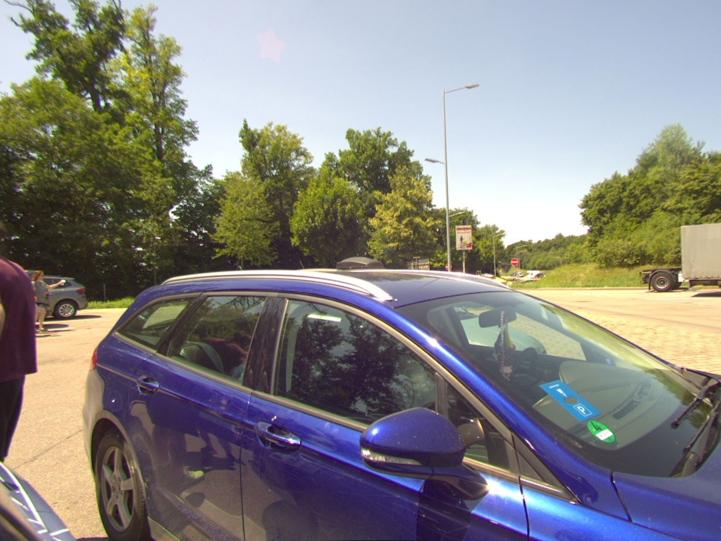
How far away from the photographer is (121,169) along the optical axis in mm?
30305

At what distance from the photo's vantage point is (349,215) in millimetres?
34847

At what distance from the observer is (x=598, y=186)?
162 ft

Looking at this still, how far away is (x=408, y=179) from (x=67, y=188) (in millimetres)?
19184

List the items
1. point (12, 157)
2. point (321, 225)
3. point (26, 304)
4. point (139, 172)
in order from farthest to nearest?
1. point (321, 225)
2. point (139, 172)
3. point (12, 157)
4. point (26, 304)

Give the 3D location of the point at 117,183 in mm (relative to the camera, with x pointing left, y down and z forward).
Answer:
(14632, -5135, 27789)

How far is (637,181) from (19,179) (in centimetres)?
5191

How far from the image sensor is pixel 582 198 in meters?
49.8

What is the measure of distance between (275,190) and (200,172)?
289 inches

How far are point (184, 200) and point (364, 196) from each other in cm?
3275

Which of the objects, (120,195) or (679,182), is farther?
(679,182)

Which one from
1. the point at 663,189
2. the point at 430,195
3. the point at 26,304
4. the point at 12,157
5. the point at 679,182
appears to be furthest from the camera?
the point at 663,189

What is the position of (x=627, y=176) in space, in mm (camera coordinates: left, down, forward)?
(-29276, -10027, 48078)

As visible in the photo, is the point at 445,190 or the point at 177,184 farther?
the point at 177,184

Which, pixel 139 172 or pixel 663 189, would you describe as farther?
pixel 663 189

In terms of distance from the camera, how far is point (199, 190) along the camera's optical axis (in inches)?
1568

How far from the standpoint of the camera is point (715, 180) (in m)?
33.7

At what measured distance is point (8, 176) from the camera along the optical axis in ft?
88.4

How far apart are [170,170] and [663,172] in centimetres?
4503

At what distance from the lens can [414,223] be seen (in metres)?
23.8

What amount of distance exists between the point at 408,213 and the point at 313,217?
1316cm

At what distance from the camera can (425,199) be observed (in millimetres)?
24256

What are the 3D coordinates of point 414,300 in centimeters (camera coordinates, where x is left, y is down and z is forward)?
(-31, 16, 251)
